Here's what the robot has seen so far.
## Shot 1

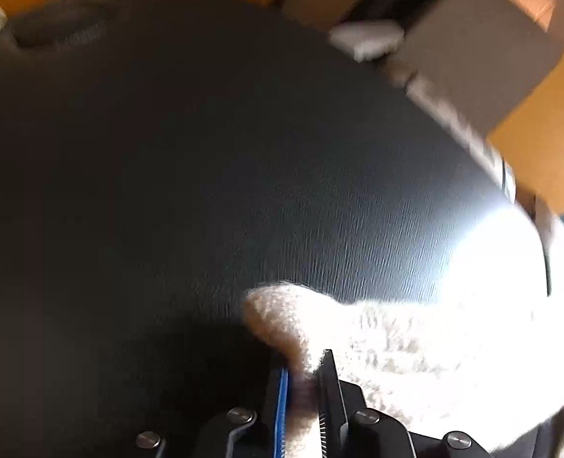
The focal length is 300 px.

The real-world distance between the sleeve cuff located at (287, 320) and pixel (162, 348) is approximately 5.8cm.
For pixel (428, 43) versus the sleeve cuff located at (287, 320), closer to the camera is the sleeve cuff located at (287, 320).
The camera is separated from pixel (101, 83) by 19.4cm.
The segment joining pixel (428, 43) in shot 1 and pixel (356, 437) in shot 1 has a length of 96.8cm.
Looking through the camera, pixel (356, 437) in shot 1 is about 6.8cm away.
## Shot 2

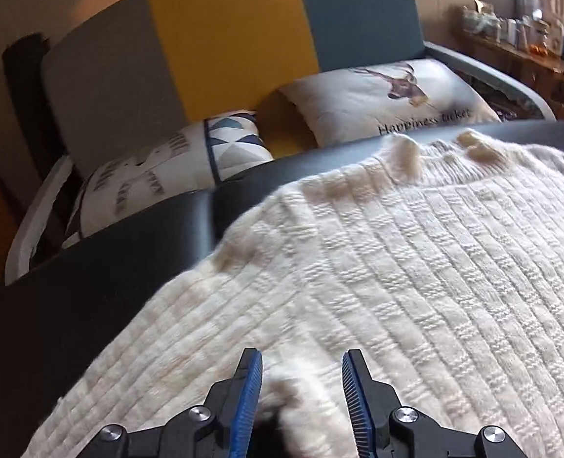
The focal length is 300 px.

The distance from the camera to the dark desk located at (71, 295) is 23.2cm.
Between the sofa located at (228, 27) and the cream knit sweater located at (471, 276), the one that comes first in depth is the cream knit sweater.
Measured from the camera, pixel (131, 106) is 69.7cm away.
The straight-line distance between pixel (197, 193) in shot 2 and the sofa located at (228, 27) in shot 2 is 58.3cm.
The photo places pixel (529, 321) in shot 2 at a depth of 14.1cm.
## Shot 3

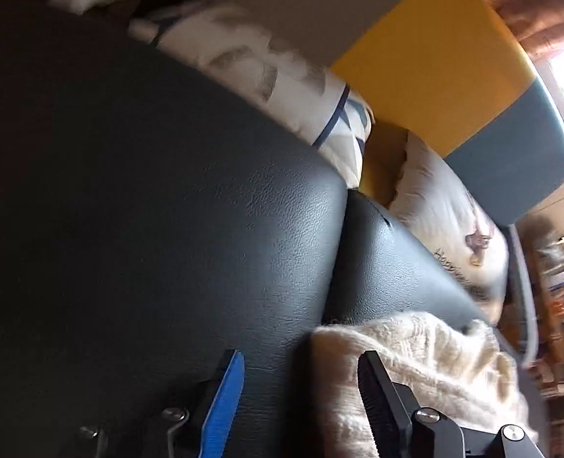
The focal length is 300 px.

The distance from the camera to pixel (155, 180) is 15.5cm.
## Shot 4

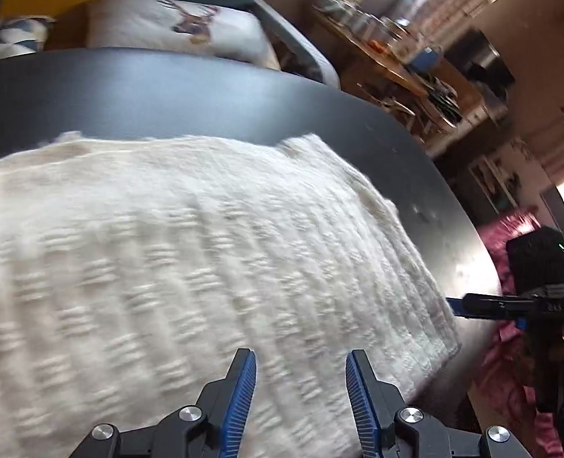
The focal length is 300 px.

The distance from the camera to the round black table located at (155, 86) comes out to 28.3cm.
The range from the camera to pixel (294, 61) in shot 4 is 75.0cm.
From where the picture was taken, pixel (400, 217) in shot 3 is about 59.3cm away.
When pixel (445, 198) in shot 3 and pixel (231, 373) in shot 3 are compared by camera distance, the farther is pixel (445, 198) in shot 3.
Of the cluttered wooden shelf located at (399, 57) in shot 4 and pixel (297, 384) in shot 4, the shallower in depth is pixel (297, 384) in shot 4.
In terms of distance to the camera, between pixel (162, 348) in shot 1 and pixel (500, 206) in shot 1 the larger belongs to pixel (500, 206) in shot 1.
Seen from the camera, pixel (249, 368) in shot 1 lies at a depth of 12.7cm.
